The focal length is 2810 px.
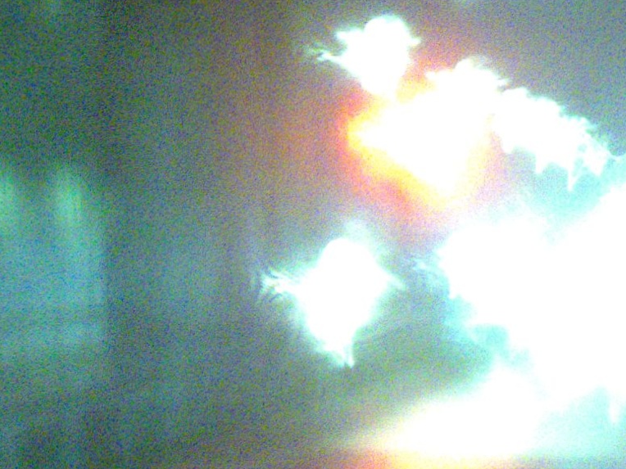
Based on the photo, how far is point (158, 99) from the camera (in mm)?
27892

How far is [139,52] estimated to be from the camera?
27.9m

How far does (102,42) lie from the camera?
28182mm

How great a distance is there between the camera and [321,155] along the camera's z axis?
33968mm

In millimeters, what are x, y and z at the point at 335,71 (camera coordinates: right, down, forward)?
(287, -2029, 35202)

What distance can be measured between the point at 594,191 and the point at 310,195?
42673mm

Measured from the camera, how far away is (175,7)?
91.5 feet

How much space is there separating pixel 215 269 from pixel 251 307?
885 millimetres

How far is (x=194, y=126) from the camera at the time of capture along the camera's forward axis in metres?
27.9

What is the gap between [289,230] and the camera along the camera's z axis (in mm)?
31358

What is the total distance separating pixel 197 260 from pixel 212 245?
214mm

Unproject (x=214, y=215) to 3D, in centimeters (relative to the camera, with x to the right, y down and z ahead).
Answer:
(-97, -18, 2791)

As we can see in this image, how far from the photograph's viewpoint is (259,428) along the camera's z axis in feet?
84.3

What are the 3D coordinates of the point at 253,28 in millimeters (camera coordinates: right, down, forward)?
(-606, -2107, 28986)

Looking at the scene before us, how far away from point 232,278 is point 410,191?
554 inches

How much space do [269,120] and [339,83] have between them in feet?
18.4

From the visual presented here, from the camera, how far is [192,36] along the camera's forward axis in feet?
91.6

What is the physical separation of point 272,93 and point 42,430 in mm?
14845
